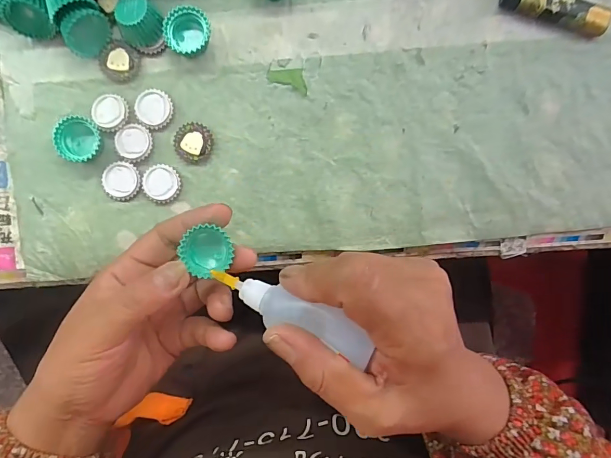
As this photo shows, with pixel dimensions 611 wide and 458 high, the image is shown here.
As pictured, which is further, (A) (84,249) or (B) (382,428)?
(A) (84,249)

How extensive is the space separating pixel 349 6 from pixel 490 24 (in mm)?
106

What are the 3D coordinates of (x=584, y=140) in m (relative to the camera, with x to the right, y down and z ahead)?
(0.212, -0.067, 0.317)

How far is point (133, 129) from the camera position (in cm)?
29.3

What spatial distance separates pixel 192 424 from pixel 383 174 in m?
0.256

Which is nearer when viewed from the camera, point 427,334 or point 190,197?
point 427,334

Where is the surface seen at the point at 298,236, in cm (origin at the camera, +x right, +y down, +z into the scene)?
(-0.6, 0.6, 30.2)

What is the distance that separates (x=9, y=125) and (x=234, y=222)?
0.586 feet

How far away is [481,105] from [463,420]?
22.5 cm

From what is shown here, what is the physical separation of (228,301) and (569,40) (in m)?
0.318

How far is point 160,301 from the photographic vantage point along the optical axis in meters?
0.226

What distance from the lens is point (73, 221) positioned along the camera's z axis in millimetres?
291

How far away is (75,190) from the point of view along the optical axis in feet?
0.956

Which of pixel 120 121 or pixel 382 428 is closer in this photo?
pixel 382 428

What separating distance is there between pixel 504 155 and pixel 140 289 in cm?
27.5

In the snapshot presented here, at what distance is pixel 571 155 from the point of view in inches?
12.42

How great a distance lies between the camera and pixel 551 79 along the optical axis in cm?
31.5

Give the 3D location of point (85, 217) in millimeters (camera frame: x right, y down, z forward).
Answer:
(-165, -8, 292)

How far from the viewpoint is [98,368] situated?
0.720 feet

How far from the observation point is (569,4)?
30.6 cm

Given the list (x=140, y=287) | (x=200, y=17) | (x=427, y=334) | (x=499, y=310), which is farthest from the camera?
(x=499, y=310)

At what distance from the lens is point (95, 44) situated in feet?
0.955

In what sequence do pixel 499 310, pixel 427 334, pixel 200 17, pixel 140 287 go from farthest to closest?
pixel 499 310 > pixel 200 17 > pixel 140 287 > pixel 427 334
